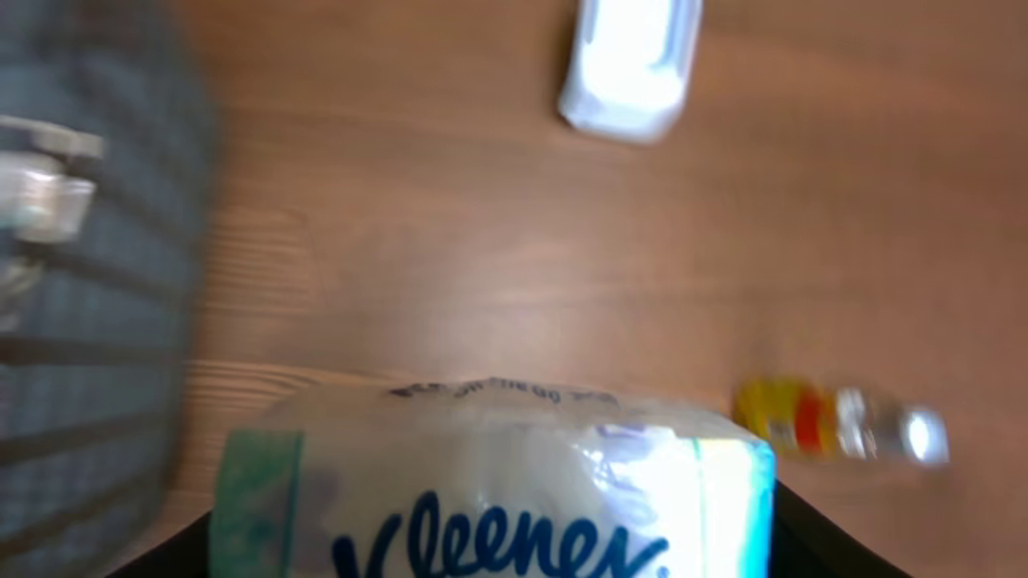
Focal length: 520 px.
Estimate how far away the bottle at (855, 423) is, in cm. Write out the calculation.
Physical span ≈ 16.1 cm
Edges: (732, 410), (945, 433)
Apparent span = √((945 - 732)² + (433 - 410)²) = 214 px
Depth = focal length · physical span / apparent span = 520 · 16.1 / 214 = 39.1 cm
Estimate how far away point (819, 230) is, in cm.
51.7
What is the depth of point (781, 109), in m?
0.529
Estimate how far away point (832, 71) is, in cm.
54.9
